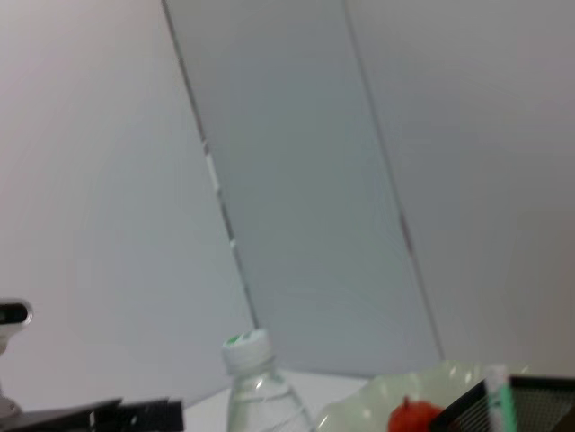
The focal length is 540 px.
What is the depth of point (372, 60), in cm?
65.0
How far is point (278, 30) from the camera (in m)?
0.769
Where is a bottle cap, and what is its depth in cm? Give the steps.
Pixel: (248, 350)
Opposite edges: (223, 358), (270, 344)
Size in pixels = sqrt((270 - 223)^2 + (358 - 344)^2) = 49 px
Physical size: about 3.2 cm
Distance from the camera = focal length * physical size / size in pixels = 540 * 3.2 / 49 = 35.3 cm
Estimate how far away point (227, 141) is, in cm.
93.6
